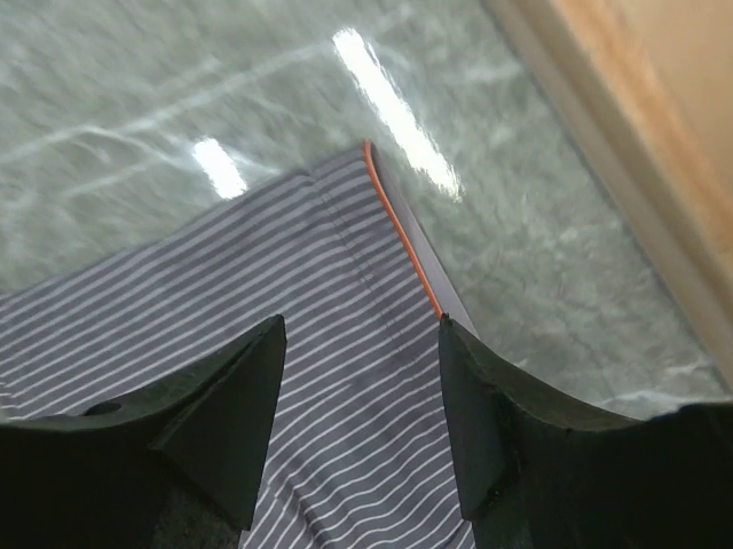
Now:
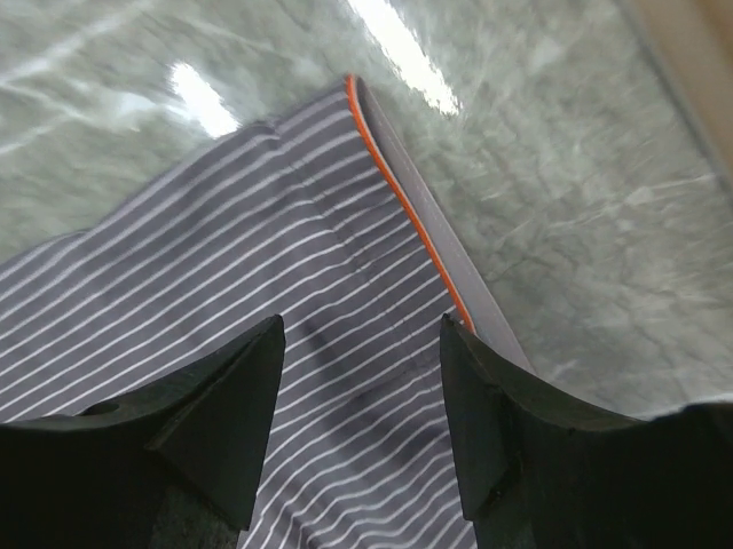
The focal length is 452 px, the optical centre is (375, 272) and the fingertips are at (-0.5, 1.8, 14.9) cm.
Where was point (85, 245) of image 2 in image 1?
[158, 251]
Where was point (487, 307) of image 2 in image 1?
[458, 314]
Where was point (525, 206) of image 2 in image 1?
[487, 239]
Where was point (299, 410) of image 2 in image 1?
[308, 392]
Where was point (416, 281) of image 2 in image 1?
[405, 289]
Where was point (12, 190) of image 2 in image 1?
[106, 210]
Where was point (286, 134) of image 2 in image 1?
[318, 176]
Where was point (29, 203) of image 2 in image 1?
[117, 220]
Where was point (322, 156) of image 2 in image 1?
[343, 193]
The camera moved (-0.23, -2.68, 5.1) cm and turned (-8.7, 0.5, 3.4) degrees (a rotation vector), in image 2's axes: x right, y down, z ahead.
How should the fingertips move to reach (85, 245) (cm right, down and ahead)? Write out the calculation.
In image 1: (158, 251)
Lens distortion: small
Corrected for the turn = (158, 251) rotated by (8.7, -0.5, -3.4) degrees = (146, 194)
Disparity in x = 146 − 85 = 61 px
Pixels from centre = 146 − 375 = -229 px
Depth = (focal length × move right − pixels from centre × move ahead) / disparity = (452 × (-0.23) − (-229) × 5.1) / 61 = (-103.96 − (-1167.9)) / 61 = 1063.94 / 61 = 17.4 cm
Right of the camera ≈ -11.3 cm
Down from the camera ≈ -1.1 cm
From the fingertips = (right, down, depth) − fingertips = (-11.3, -1.1, 17.4) − (-0.5, 1.8, 14.9) = (-10.8, -2.9, 2.5) cm
Between the fingers? no
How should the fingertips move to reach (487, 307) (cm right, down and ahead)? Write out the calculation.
In image 1: (458, 314)
Lens distortion: small
Corrected for the turn = (458, 314) rotated by (8.7, -0.5, -3.4) degrees = (454, 240)
Disparity in y = 240 − 307 = -67 px
Pixels from centre = 240 − 272 = -32 px
Depth = (focal length × move down − pixels from centre × move ahead) / disparity = (452 × (-2.68) − (-32) × 5.1) / (-67) = (-1211.36 − (-163.2)) / (-67) = -1048.16 / (-67) = 15.6 cm
Right of the camera = (x − centre x) × depth / focal length = (487 − 375) × 15.6 / 452 = 3.9 cm
Down from the camera = (y − centre y) × depth / focal length = (307 − 272) × 15.6 / 452 = 1.2 cm
From the fingertips = (right, down, depth) − fingertips = (3.9, 1.2, 15.6) − (-0.5, 1.8, 14.9) = (4.4, -0.6, 0.7) cm
Between the fingers? maybe
